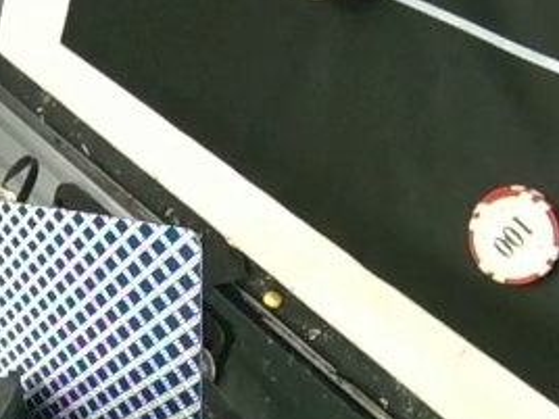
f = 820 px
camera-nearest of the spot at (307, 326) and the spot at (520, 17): spot at (520, 17)
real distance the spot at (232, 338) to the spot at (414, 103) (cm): 17.8
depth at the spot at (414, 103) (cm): 40.7
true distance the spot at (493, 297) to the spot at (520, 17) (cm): 11.9
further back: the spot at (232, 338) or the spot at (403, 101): spot at (232, 338)
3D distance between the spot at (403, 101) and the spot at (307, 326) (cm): 13.9
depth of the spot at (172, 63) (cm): 52.0
